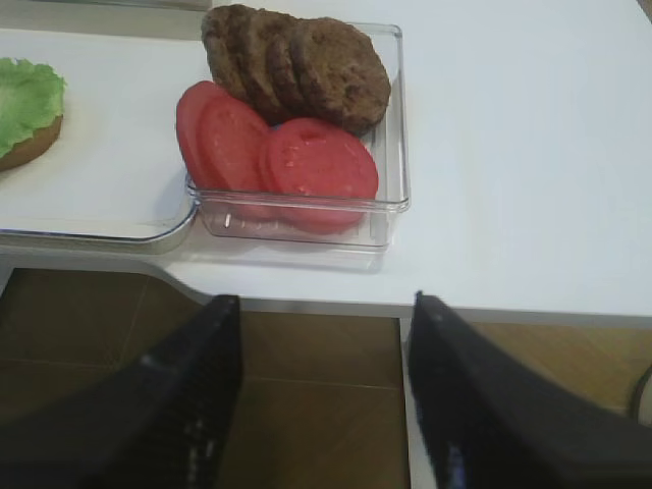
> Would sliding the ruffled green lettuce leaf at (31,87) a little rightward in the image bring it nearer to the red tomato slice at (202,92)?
yes
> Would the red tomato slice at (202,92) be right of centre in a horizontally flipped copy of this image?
yes
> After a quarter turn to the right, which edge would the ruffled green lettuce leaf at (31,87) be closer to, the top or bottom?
top
